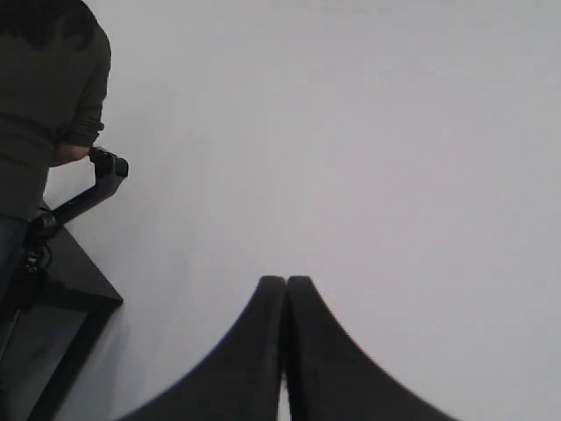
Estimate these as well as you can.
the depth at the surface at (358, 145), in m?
1.076
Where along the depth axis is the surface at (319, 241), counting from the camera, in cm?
105.8
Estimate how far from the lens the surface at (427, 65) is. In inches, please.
40.4
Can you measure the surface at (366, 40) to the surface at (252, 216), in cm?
56.5
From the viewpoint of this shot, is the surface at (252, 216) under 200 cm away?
yes
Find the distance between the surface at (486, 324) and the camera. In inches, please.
30.9
